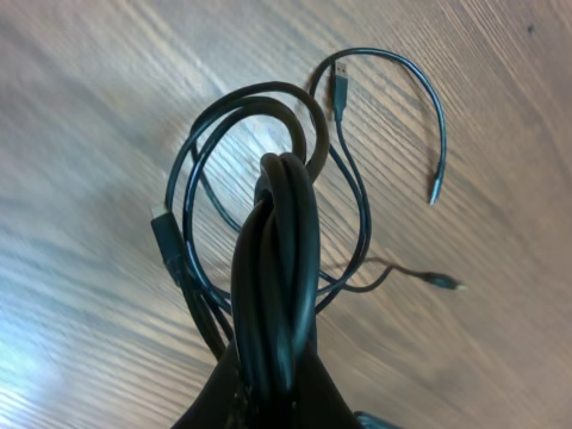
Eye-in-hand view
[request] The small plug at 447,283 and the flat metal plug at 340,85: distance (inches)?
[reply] 9.3 in
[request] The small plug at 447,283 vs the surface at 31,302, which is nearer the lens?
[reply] The surface at 31,302
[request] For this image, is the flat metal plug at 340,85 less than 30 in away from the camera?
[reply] Yes
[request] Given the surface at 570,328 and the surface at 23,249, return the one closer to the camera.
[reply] The surface at 23,249
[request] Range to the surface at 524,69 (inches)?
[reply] 15.7 in
